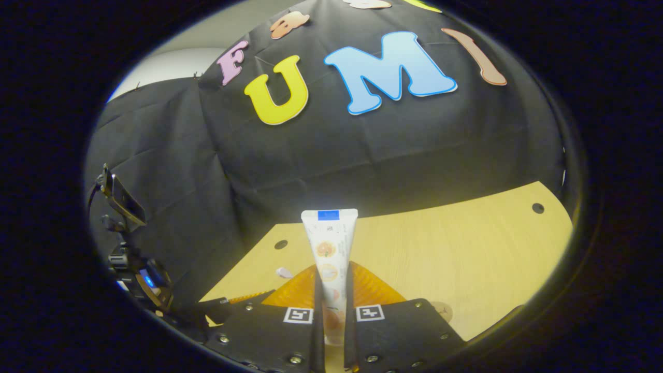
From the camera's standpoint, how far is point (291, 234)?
555 millimetres

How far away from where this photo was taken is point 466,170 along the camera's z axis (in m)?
0.373

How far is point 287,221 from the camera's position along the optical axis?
0.774 metres

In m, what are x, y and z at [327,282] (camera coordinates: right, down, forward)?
(-0.003, 0.084, 0.117)

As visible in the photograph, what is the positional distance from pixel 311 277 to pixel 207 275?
102.9cm

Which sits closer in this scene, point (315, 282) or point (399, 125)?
point (315, 282)

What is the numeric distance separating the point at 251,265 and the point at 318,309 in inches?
18.58

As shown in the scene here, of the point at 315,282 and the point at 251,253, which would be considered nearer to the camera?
the point at 315,282

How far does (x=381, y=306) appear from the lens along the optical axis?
0.217ft

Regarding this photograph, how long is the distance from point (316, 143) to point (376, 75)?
33.7 cm

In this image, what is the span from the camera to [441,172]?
418 mm

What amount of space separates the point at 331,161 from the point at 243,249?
0.789 meters

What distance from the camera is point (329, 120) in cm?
50.7

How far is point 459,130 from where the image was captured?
332 mm

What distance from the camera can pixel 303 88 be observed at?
1.592 feet

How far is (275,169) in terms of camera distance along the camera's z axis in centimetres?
67.1

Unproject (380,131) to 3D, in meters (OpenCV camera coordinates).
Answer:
(0.147, -0.205, 0.455)

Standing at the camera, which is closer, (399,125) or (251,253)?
(399,125)

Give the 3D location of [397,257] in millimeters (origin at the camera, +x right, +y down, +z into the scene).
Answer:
(149, 169, 326)

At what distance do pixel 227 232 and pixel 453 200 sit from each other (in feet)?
3.527

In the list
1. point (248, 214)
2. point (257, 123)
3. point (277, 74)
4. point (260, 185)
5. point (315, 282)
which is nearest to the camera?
point (315, 282)

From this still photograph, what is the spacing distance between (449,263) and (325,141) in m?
0.539

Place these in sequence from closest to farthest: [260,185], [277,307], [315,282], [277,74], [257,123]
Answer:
[277,307], [315,282], [277,74], [257,123], [260,185]
